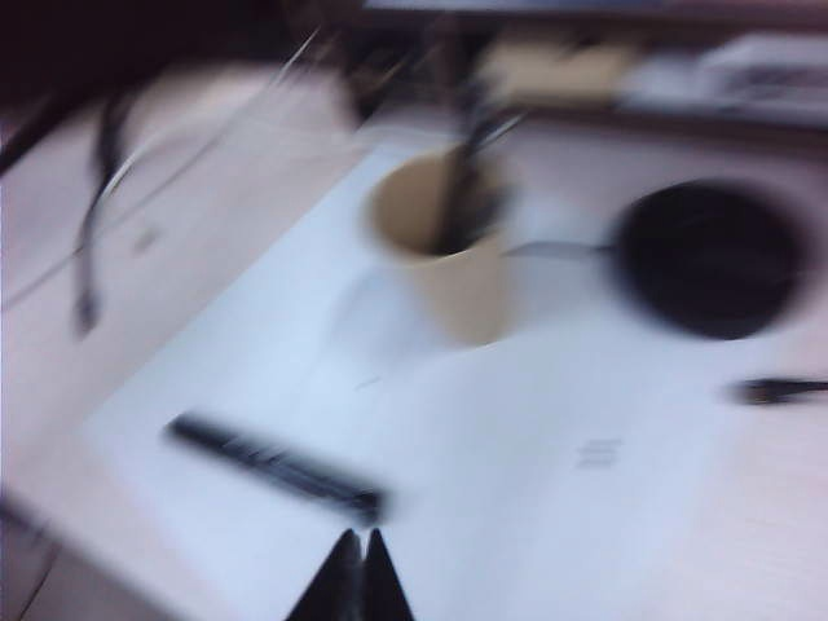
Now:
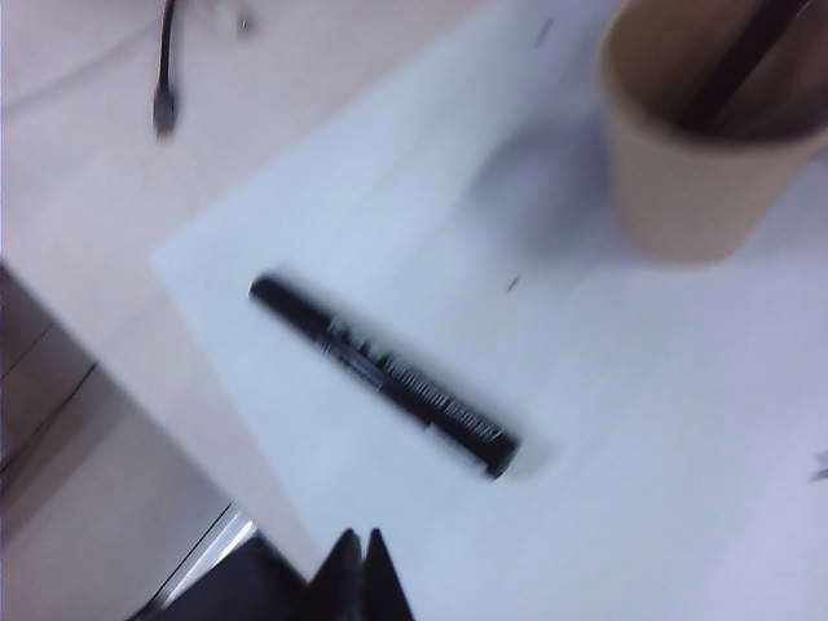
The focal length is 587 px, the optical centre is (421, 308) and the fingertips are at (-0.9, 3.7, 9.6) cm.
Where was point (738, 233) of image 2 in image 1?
[498, 311]
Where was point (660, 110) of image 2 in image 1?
[417, 247]
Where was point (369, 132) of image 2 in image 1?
[248, 301]
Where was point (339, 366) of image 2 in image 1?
[242, 474]
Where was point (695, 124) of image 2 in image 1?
[440, 250]
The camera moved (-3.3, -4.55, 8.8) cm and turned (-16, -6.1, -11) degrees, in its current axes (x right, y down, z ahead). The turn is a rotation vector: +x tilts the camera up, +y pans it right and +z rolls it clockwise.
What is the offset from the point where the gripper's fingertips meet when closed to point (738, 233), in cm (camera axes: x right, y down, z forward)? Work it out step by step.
Same point in image 1: (498, 311)
Lens distortion: small
Without the rotation = (498, 311) rotated by (16, 6.1, 11) degrees = (581, 164)
Disparity in x = 581 - 738 = -157 px
Pixels from centre = 581 - 421 = 160 px
Depth = (focal length · move right - pixels from centre · move ahead) / disparity = (587 · (-3.3) - 160 · 8.8) / (-157) = (-1937.1 - 1408) / (-157) = -3345.1 / (-157) = 21.3 cm
Right of the camera = (x - centre x) · depth / focal length = (738 - 421) · 21.3 / 587 = 11.5 cm
Down from the camera = (y - centre y) · depth / focal length = (233 - 308) · 21.3 / 587 = -2.7 cm
From the fingertips = (right, down, depth) - fingertips = (11.5, -2.7, 21.3) - (-0.9, 3.7, 9.6) = (12.4, -6.4, 11.7) cm
Between the fingers? no
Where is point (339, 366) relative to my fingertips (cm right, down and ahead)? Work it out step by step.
Same point in image 1: (242, 474)
Lens distortion: small
Without the rotation = (242, 474) rotated by (16, 6.1, 11) degrees = (301, 276)
Disparity in y = 276 - 366 = -90 px
Pixels from centre = 276 - 308 = -32 px
Depth = (focal length · move down - pixels from centre · move ahead) / disparity = (587 · (-4.55) - (-32) · 8.8) / (-90) = (-2670.85 - (-281.6)) / (-90) = -2389.25 / (-90) = 26.5 cm
Right of the camera = (x - centre x) · depth / focal length = (339 - 421) · 26.5 / 587 = -3.7 cm
Down from the camera = (y - centre y) · depth / focal length = (366 - 308) · 26.5 / 587 = 2.6 cm
From the fingertips = (right, down, depth) - fingertips = (-3.7, 2.6, 26.5) - (-0.9, 3.7, 9.6) = (-2.8, -1.1, 16.9) cm
Between the fingers? no
